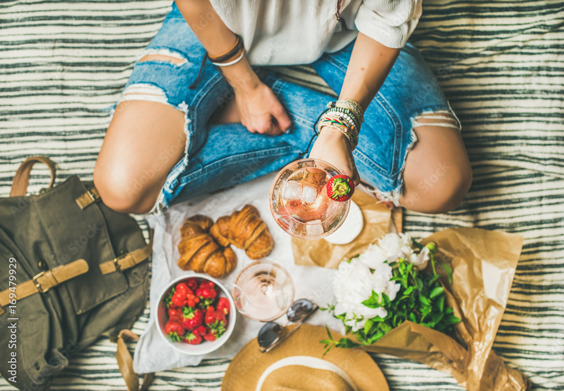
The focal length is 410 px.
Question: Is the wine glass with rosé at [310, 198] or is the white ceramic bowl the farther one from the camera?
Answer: the white ceramic bowl

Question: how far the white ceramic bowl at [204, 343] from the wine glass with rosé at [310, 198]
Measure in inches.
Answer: about 17.7 inches

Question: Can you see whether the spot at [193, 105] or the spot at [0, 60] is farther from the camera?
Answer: the spot at [0, 60]

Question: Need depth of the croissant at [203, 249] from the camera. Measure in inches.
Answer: about 31.2 inches

